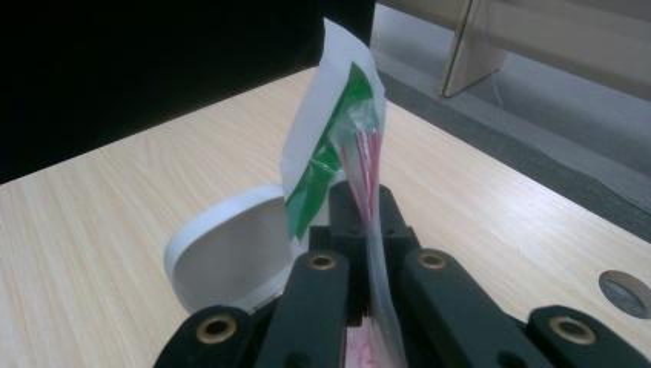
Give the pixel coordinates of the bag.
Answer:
[338, 129]

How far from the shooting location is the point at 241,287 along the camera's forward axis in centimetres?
18.7

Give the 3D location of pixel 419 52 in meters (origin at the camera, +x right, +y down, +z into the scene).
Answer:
(0.642, -0.889, 2.252)

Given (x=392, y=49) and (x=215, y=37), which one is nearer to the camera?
(x=215, y=37)

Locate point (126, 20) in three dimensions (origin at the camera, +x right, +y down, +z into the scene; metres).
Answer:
(-0.361, -0.298, 0.603)

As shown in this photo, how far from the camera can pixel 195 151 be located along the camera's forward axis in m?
0.451

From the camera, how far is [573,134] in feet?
5.464

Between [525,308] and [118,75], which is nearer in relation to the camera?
[525,308]

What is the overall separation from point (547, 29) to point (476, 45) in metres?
0.374

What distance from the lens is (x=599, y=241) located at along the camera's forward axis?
363 mm

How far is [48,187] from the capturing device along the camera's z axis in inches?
15.64

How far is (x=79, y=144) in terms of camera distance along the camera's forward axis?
2.173 ft

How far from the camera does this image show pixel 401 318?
7.3 cm

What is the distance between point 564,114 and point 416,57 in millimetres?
923

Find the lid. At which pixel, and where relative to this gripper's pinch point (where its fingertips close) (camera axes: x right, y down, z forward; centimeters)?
[232,247], offset (-5.3, 2.4, 4.7)

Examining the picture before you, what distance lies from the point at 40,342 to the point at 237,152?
0.897 feet

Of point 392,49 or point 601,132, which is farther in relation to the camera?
point 392,49

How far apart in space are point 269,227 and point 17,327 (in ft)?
0.917

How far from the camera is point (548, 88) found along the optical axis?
1.975 meters
